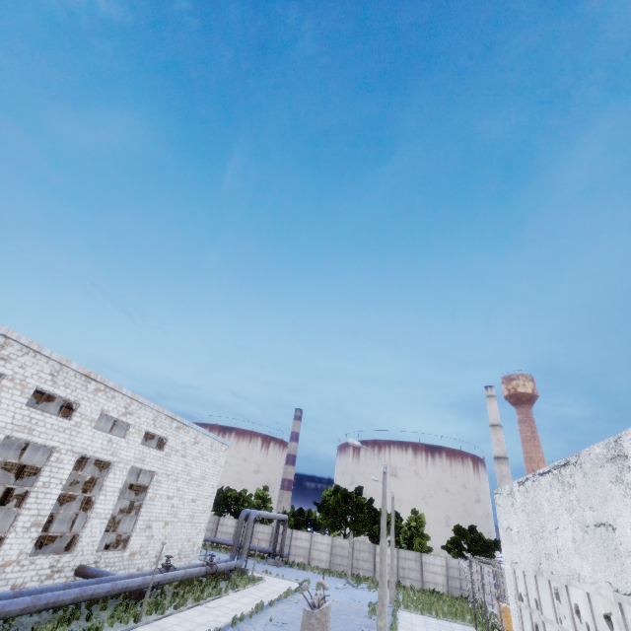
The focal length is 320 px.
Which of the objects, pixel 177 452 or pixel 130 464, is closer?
pixel 130 464

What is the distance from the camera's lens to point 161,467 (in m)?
25.8

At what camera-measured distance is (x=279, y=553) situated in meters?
39.3

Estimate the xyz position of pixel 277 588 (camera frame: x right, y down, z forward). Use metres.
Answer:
(-3.34, 23.99, 27.77)

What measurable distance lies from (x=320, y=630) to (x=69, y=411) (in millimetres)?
36623

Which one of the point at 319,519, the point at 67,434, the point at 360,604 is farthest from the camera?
the point at 319,519

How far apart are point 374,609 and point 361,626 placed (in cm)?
454

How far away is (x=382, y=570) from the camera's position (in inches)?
657

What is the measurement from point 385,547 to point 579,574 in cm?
1131

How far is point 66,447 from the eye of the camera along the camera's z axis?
1855cm

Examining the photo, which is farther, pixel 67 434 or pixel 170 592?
pixel 170 592

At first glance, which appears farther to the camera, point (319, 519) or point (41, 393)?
point (319, 519)

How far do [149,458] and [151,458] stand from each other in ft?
0.70

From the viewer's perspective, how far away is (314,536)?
144ft

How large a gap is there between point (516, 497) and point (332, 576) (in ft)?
115

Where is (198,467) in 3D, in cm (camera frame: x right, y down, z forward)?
(-1130, 1473, 3052)

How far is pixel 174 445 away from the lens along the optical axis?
89.4 ft

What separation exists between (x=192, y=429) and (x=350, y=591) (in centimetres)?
2263

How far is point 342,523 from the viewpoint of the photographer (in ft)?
156

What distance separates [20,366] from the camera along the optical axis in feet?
53.6

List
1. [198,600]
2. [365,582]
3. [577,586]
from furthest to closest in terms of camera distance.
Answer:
1. [365,582]
2. [198,600]
3. [577,586]

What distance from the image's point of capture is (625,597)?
6.48 metres

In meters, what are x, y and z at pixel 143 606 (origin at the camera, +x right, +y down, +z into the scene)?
(-8.84, 14.96, 16.20)
